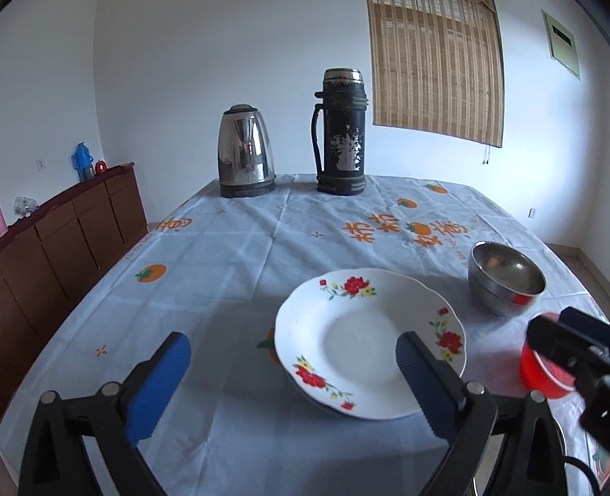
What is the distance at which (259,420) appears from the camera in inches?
6.90

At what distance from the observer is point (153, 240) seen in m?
0.457

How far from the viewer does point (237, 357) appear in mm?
234

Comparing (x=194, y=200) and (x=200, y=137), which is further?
(x=200, y=137)

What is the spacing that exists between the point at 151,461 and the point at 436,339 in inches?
10.94

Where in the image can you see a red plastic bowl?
(538, 369)

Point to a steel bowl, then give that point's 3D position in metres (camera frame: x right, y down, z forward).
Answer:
(506, 276), at (0.289, 0.035, 0.280)

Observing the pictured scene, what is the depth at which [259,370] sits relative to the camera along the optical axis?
222 mm

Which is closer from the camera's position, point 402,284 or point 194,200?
point 402,284

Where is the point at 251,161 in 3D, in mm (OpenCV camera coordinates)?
(-138, -227, 635)

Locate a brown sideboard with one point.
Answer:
(47, 243)

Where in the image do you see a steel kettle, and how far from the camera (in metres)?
[245, 151], 0.617 metres

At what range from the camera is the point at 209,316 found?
0.930ft

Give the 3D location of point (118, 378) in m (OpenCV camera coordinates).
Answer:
(-0.197, 0.136, 0.191)

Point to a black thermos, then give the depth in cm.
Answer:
(340, 132), 57.4 cm

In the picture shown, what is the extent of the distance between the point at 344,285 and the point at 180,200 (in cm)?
226.4

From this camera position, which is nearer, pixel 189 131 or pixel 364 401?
pixel 364 401

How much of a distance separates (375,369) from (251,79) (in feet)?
6.535

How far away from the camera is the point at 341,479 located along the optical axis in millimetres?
129

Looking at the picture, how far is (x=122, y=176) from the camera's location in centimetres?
184.2

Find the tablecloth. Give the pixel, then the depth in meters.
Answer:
[223,260], 0.391 meters

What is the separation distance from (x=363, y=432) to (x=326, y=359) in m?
0.074

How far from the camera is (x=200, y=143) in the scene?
6.110ft
